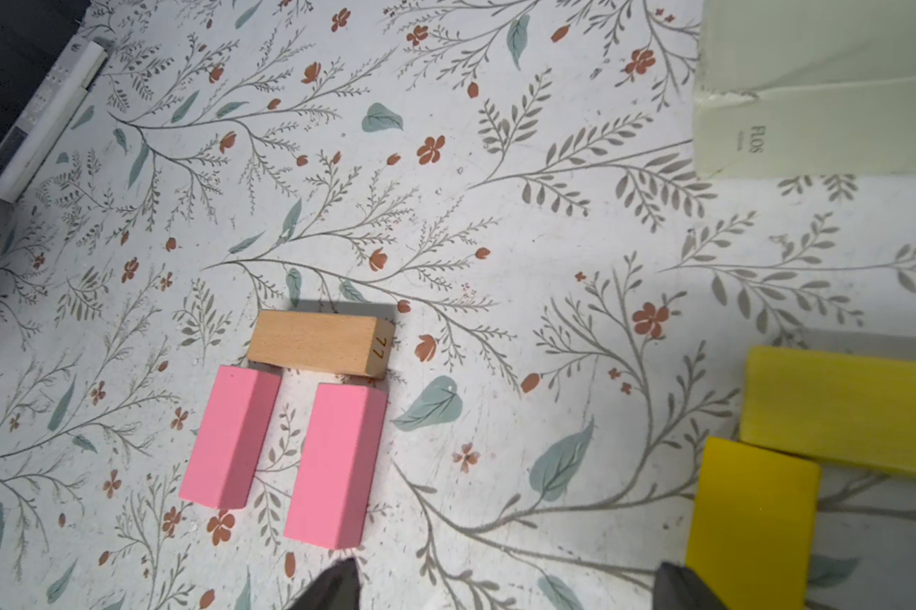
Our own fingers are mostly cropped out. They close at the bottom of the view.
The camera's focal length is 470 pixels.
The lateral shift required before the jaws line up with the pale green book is 4.4in to the right.
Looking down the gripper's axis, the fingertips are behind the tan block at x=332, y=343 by 5.0in.
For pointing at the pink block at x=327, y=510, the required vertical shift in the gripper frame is down.
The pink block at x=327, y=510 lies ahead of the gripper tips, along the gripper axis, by 3.0in.
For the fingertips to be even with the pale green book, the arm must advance 3.5in.
